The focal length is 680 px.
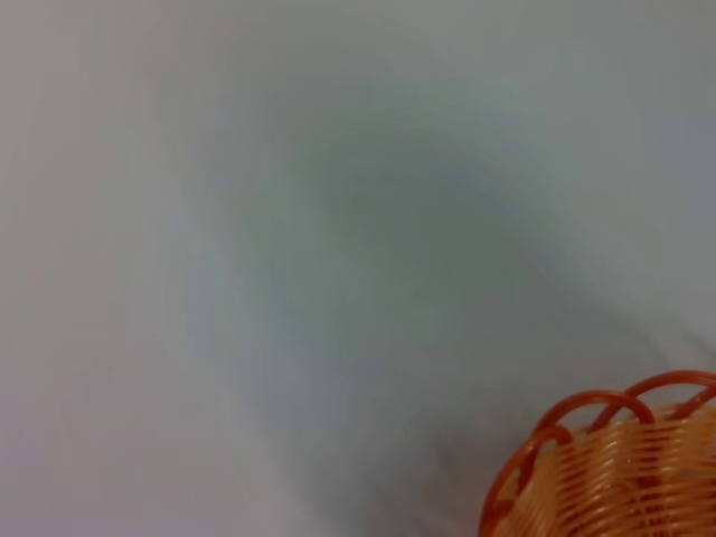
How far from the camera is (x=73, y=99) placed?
10.18 inches

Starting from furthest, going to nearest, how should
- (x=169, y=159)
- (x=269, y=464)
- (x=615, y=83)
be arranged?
1. (x=615, y=83)
2. (x=169, y=159)
3. (x=269, y=464)

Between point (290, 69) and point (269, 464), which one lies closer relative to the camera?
point (269, 464)

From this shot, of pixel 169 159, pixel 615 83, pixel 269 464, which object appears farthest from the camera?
pixel 615 83

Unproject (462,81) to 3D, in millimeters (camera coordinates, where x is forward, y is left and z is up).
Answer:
(295, -48, 82)

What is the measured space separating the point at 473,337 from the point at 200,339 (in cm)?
9.3

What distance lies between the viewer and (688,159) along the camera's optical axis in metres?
0.294

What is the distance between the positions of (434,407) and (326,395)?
1.42 inches

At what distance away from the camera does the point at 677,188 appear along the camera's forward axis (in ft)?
0.934

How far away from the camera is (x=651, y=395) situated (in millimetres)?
238

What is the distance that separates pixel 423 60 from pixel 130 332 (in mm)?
169

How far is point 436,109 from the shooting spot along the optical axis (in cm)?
28.5

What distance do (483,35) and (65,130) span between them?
0.183 metres

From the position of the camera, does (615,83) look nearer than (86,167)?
No

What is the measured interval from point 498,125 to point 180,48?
13.4 cm

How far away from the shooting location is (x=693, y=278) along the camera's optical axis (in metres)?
0.265

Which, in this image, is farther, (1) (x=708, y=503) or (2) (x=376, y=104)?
(2) (x=376, y=104)

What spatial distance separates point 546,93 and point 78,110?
19.2 cm

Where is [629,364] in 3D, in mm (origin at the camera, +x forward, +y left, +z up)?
(243, -98, -33)

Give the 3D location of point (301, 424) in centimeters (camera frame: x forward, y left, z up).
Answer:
(21.5, 1.5, -4.8)

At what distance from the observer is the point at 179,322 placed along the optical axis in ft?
0.736

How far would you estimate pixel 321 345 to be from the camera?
228mm

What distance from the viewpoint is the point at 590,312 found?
0.820 ft
